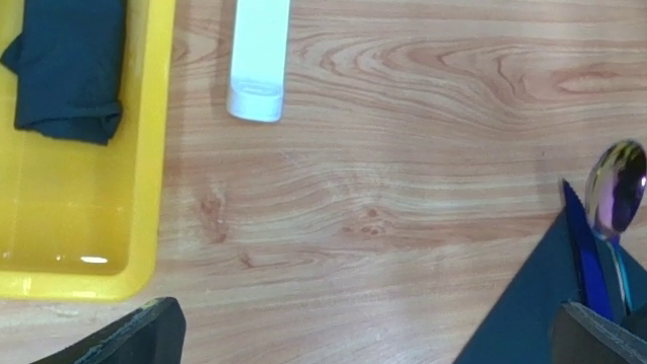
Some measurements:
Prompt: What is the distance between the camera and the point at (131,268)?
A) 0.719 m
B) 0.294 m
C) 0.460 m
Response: B

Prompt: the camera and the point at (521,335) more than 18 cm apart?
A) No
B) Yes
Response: B

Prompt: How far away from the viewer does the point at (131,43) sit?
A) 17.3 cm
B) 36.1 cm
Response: B

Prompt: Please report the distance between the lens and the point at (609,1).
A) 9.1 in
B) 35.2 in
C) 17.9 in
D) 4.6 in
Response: C

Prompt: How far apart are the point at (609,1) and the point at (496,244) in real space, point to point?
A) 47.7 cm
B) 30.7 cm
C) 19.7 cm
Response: C

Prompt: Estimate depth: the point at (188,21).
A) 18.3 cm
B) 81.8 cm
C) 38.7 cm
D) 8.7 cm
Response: C

